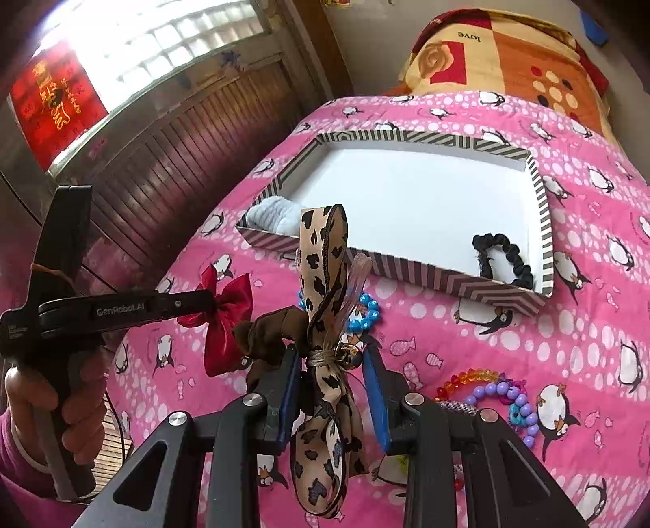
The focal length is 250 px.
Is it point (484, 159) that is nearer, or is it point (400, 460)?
point (400, 460)

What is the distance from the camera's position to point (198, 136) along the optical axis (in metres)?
0.419

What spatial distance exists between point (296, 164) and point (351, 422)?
1.137 ft

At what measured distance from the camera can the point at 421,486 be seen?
0.042 m

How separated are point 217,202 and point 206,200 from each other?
3.2 centimetres

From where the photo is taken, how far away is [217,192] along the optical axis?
523mm

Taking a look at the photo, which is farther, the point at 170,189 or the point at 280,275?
the point at 170,189

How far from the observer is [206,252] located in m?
0.337

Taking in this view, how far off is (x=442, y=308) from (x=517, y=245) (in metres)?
0.111

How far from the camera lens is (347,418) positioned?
0.315ft

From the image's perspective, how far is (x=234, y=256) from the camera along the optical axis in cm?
31.2

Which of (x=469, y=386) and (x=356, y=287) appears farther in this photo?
(x=469, y=386)

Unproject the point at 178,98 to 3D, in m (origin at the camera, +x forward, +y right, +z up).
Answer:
(0.330, -0.302, 0.387)

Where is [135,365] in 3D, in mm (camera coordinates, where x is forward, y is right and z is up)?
(267, -273, -110)

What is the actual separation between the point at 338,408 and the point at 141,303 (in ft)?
0.391

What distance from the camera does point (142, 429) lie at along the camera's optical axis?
0.209m

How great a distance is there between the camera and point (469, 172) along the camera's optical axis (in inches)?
10.29
